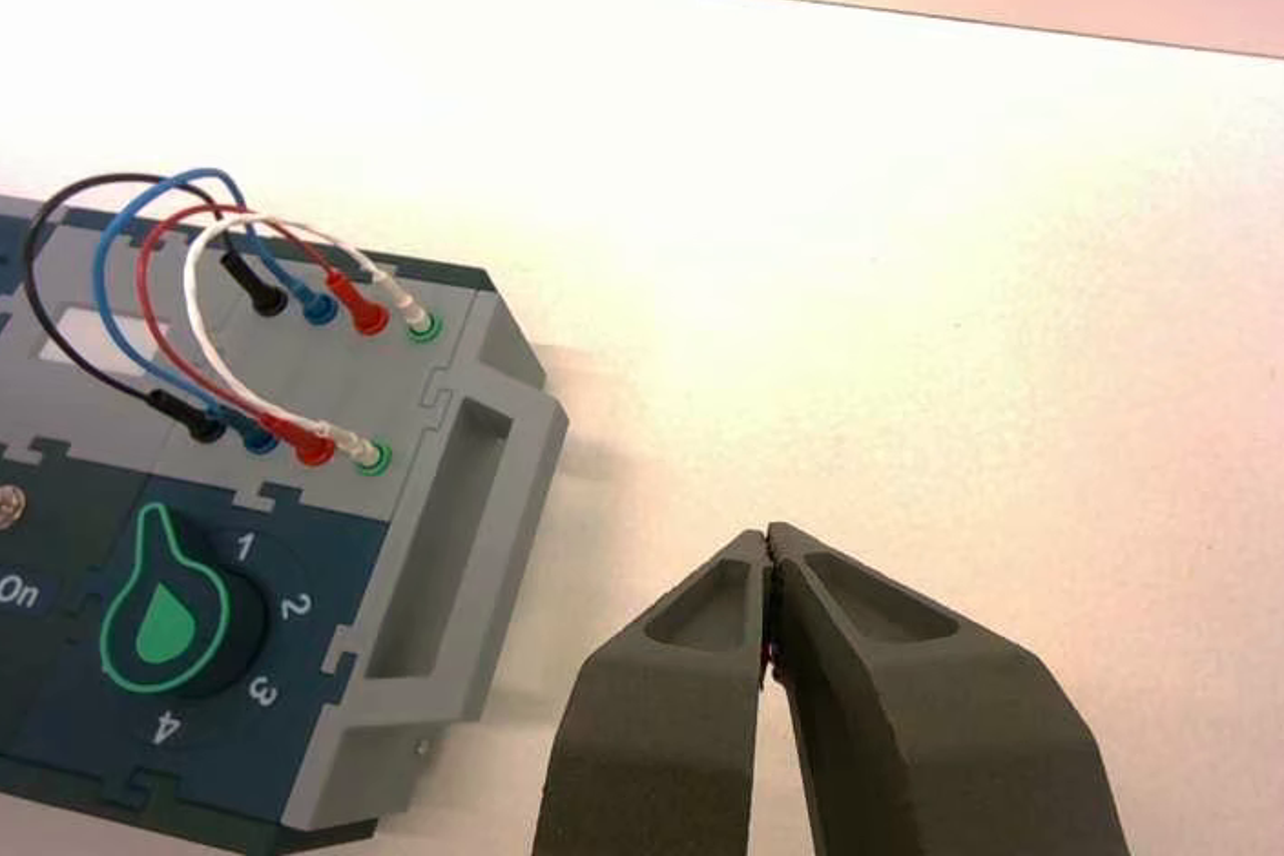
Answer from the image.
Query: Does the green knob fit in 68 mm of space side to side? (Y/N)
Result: Y
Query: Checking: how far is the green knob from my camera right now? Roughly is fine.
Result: That's 245 mm.
